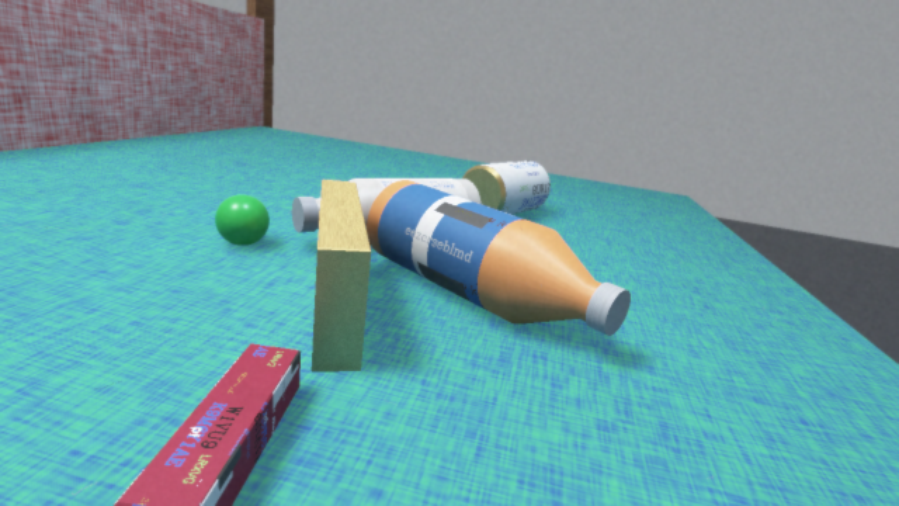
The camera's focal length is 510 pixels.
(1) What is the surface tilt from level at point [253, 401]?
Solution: 0 degrees.
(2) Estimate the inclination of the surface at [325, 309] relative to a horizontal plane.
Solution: 90 degrees.
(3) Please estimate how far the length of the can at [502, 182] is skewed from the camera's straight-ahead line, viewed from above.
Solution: 35 degrees.
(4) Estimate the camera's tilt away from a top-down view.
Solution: 71 degrees.
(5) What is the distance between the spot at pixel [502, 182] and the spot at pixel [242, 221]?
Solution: 293 millimeters.
